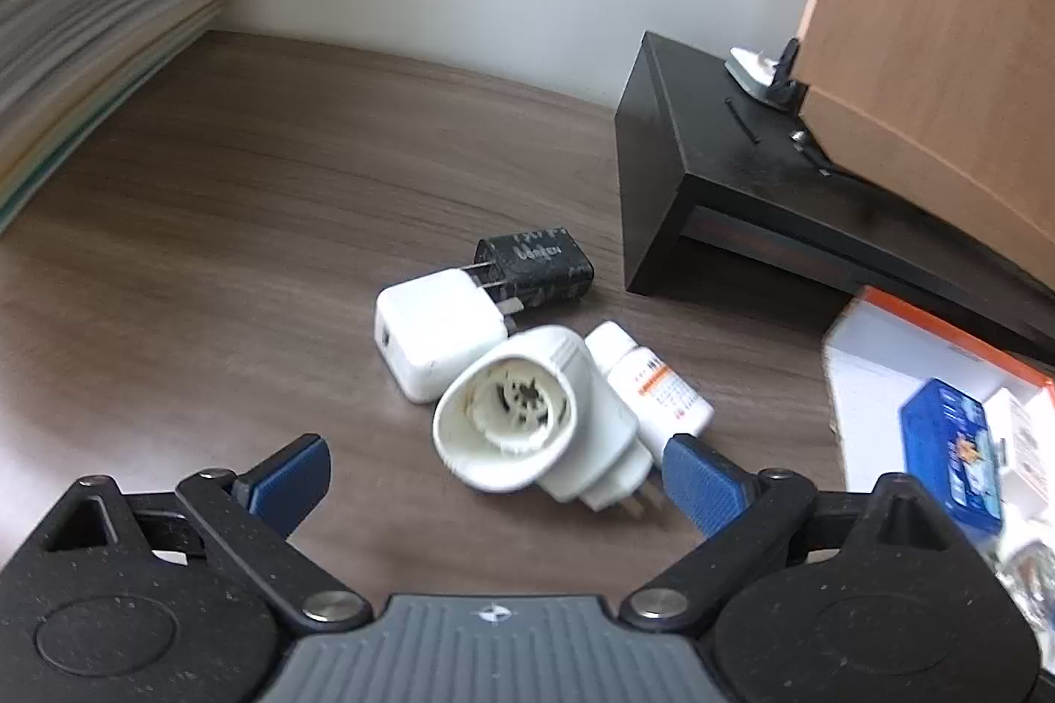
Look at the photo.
select left or right: which way must the blue tissue pack move to be horizontally centred in the image?
a: right
b: left
Answer: b
To reach the blue tissue pack, does the small white bottle need to go left or right, judging by the image?
a: left
b: right
Answer: b
Estimate the width of the white plug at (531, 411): is it below 12 centimeters?
a: No
b: Yes
Answer: b
